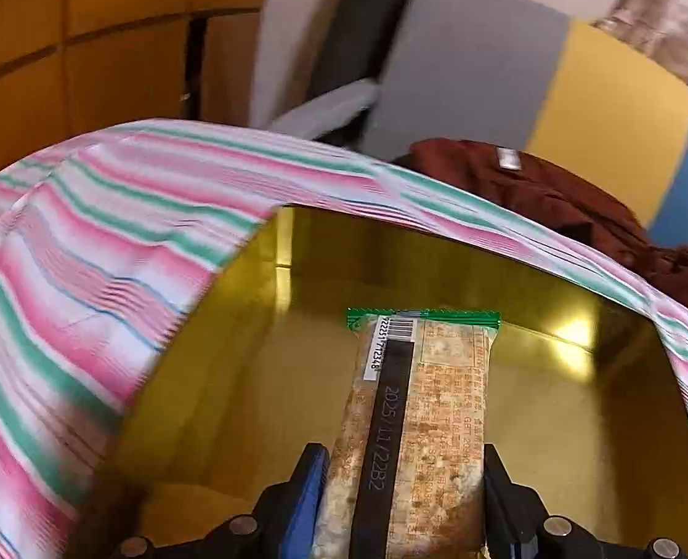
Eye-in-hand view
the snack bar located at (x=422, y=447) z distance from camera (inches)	3.8
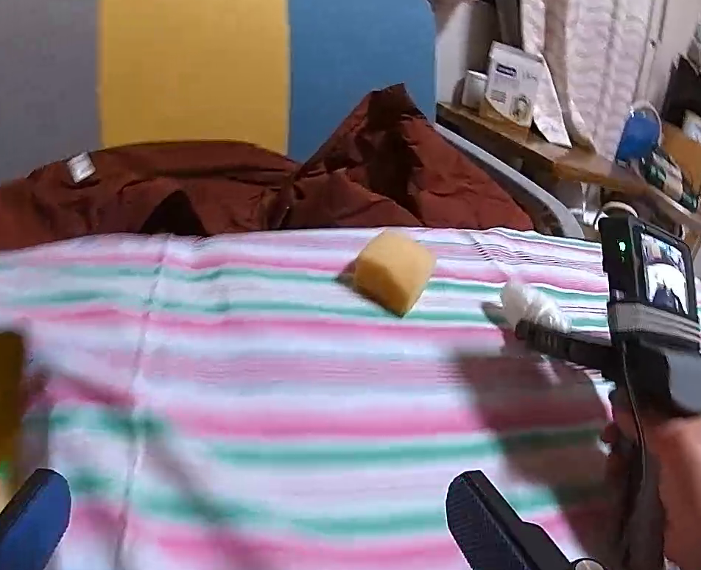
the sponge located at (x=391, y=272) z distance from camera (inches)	14.3
